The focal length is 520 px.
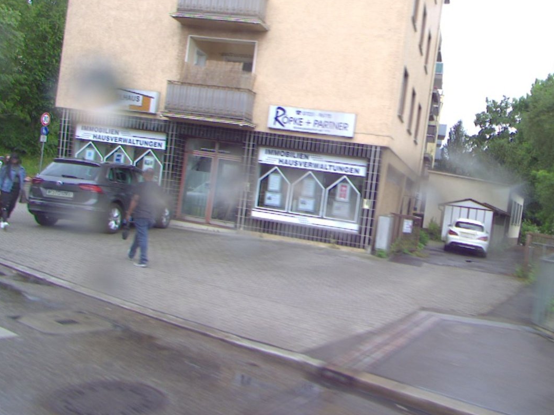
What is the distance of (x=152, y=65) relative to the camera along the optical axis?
1721 cm

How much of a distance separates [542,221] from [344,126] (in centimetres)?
3604

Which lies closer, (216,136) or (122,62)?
(216,136)

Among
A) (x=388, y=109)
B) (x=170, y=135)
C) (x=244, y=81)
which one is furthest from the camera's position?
(x=170, y=135)

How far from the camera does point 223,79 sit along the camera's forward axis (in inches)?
623

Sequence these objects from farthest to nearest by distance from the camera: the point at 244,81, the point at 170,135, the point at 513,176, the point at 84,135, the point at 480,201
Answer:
the point at 513,176 > the point at 480,201 > the point at 84,135 > the point at 170,135 > the point at 244,81

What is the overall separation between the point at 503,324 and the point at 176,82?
1282 centimetres

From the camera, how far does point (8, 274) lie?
826cm

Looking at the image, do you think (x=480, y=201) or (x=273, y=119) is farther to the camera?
(x=480, y=201)

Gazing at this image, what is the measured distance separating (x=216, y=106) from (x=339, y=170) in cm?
404

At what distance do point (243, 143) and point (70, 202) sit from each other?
17.8 feet

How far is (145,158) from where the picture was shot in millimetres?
21313

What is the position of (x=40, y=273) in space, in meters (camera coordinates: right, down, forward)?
(-3.42, 0.94, 8.34)

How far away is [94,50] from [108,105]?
1.86 metres

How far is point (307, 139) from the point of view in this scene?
15.4 metres

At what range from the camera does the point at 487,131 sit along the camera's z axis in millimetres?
63183

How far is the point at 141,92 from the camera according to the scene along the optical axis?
17.2 metres

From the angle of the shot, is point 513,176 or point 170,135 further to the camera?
point 513,176

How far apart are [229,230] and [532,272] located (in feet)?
29.6

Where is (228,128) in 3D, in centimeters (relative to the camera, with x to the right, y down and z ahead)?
(-141, -229, 1630)

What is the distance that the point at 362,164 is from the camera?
15069 millimetres

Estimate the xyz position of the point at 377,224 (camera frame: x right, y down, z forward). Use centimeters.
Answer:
(311, 51, 1574)

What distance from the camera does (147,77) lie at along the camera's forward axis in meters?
17.3
